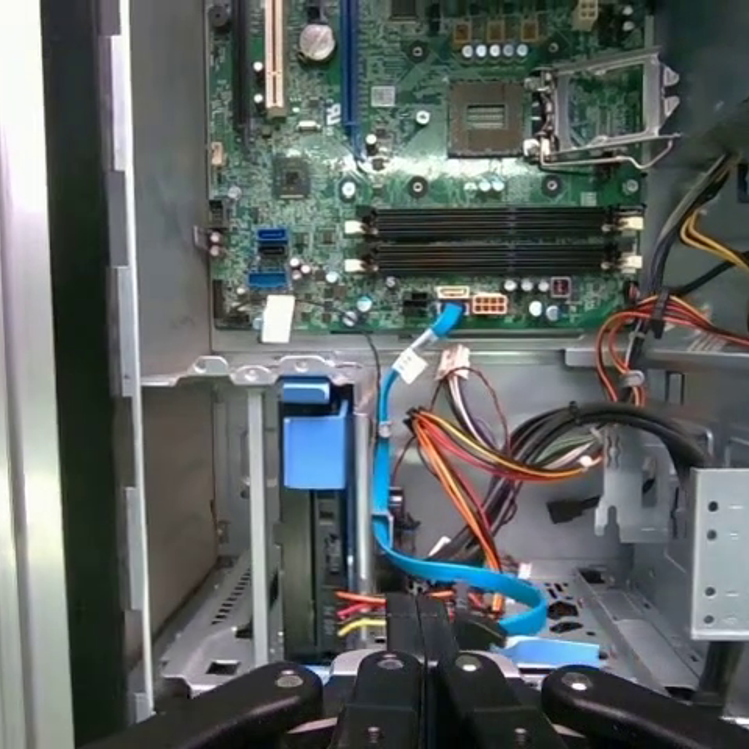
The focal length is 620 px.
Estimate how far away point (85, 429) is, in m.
0.207
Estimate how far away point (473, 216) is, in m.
0.342
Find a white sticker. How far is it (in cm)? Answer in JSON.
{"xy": [411, 365], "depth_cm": 30.4}
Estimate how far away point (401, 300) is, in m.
0.351
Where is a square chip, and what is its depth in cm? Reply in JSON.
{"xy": [484, 110], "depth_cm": 34.3}
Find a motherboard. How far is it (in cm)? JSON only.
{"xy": [411, 149], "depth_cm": 34.7}
